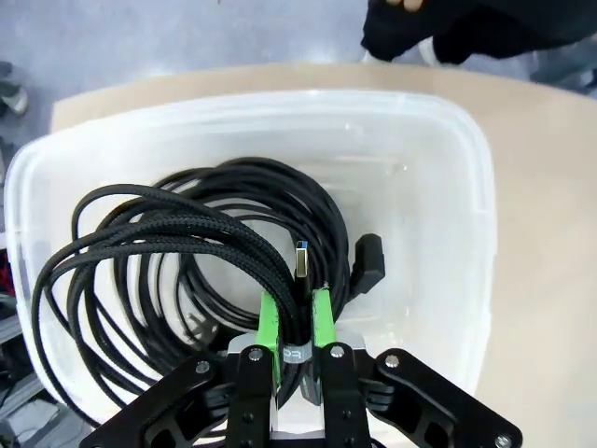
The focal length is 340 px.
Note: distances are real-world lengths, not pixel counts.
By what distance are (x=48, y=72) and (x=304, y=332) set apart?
187.4 cm

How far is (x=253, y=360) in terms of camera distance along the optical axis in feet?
0.332

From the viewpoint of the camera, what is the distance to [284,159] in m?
0.266

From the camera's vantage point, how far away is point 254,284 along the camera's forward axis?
0.290 meters

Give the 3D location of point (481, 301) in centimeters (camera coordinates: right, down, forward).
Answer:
(10.6, 4.1, 17.2)

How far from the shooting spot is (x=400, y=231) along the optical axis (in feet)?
0.884

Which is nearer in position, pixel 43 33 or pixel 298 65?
pixel 298 65

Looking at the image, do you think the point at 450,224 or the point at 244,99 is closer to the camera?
the point at 244,99

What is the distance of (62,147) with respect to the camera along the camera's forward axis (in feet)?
0.636

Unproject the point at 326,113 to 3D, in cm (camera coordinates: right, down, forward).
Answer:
(1.7, -6.6, 18.4)

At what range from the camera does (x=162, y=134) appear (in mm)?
214

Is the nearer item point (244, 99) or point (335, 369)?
point (335, 369)

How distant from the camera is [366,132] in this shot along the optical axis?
22.3 cm

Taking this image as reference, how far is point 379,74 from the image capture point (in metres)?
0.272

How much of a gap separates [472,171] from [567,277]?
22.8cm

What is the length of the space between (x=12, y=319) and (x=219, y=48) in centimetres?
134.4

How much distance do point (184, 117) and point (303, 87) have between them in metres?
0.133
